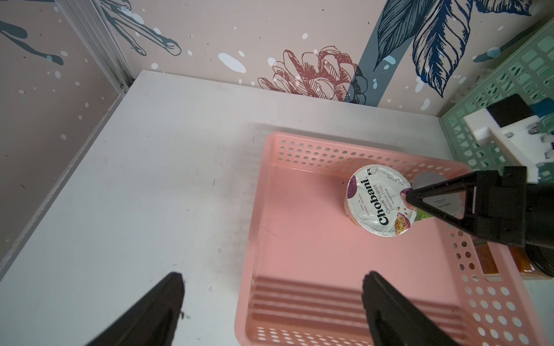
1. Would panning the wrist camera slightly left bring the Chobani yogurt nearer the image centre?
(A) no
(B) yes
(A)
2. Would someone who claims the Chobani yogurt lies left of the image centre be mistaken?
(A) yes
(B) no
(A)
